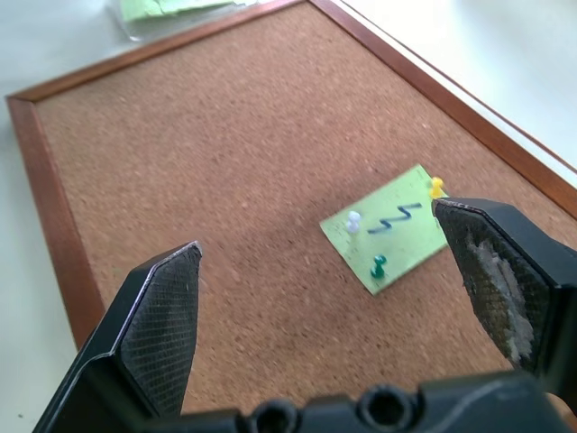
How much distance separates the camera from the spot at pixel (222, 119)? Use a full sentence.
In camera coordinates, the spot at pixel (222, 119) has a depth of 26.7 centimeters.

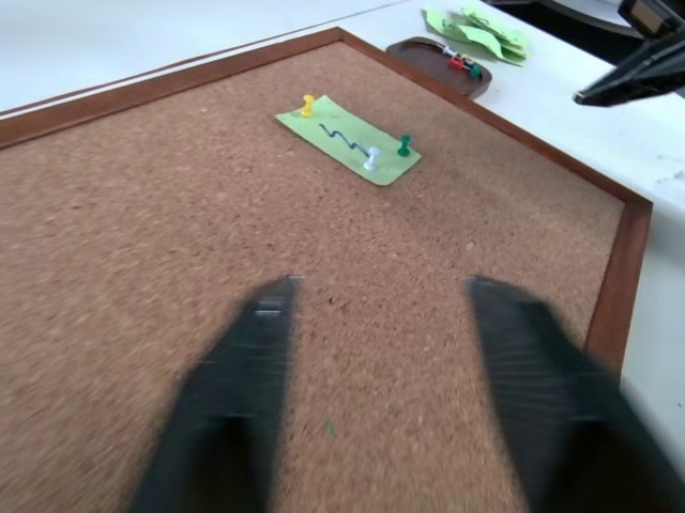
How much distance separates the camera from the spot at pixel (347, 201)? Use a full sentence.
In camera coordinates, the spot at pixel (347, 201) has a depth of 22.7 centimeters.

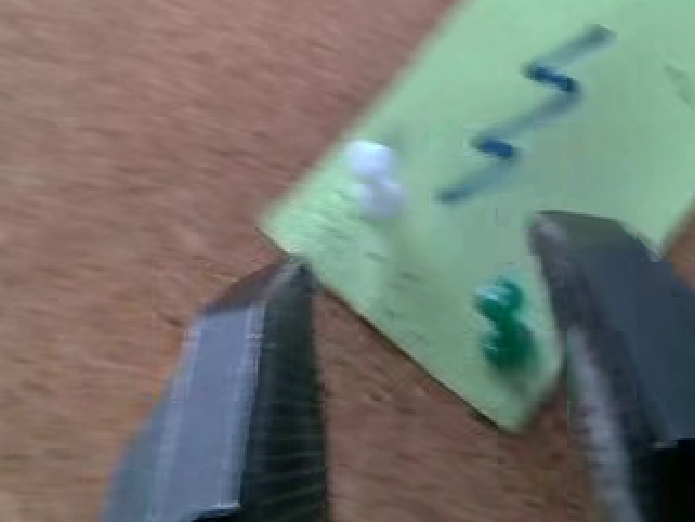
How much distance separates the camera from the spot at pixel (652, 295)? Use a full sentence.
In camera coordinates, the spot at pixel (652, 295) has a depth of 7.7 centimeters.

